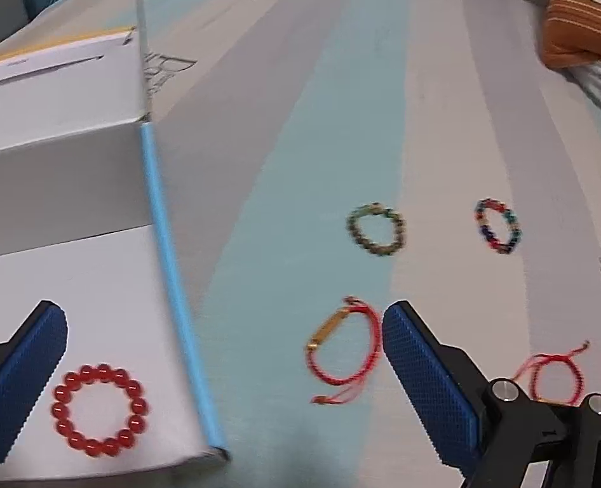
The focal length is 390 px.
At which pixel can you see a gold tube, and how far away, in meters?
(330, 330), 0.308 meters

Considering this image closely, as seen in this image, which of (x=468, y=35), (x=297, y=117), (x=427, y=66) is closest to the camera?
(x=297, y=117)

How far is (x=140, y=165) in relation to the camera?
0.951 feet

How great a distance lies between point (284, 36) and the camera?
0.63m

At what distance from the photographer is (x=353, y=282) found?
34.1 cm

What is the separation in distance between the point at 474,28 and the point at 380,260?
0.72m

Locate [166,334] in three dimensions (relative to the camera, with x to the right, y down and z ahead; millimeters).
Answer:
(-104, 74, 292)

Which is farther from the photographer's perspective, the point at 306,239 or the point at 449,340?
the point at 306,239

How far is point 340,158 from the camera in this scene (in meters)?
0.44

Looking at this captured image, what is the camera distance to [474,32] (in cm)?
73.7

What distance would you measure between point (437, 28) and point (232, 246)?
2.285ft

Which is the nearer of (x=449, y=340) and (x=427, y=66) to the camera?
(x=449, y=340)

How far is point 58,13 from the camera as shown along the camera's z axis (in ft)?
2.02

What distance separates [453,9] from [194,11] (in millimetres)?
624

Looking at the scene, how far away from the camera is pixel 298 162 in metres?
0.43

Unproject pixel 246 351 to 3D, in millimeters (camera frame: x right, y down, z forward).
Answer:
(-39, 84, 295)

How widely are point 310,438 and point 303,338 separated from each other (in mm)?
81

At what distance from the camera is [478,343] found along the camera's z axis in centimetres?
31.6

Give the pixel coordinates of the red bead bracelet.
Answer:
[58, 411]

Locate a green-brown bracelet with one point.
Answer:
(354,229)
